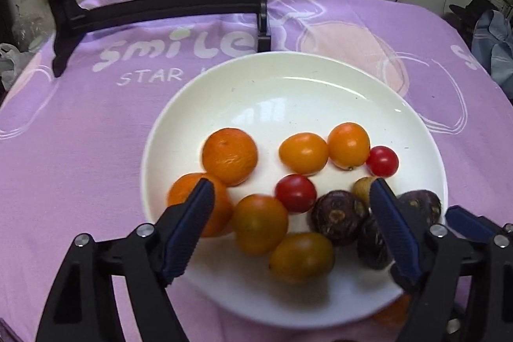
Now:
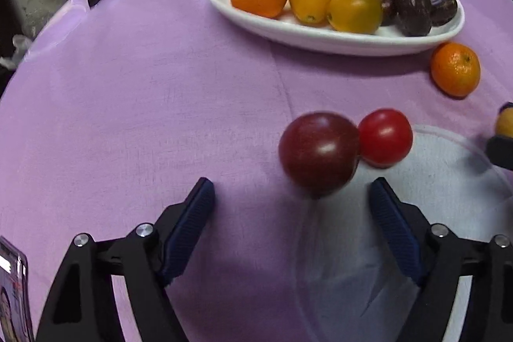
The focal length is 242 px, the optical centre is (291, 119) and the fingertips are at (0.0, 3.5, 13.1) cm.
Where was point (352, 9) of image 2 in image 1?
[299, 269]
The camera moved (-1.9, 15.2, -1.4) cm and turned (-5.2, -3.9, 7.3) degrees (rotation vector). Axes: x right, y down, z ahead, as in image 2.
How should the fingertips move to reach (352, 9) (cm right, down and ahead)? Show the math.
In image 1: (299, 269)
Lens distortion: too large to triangulate
Depth by eye ≈ 14.8 cm
Right of the camera ≈ 4.2 cm
Down from the camera ≈ -7.5 cm
Offset = (right, down, depth) − fingertips = (4.2, -7.5, 14.8) − (0.0, 3.5, 13.1) = (4.2, -11.0, 1.7) cm
Between the fingers? no
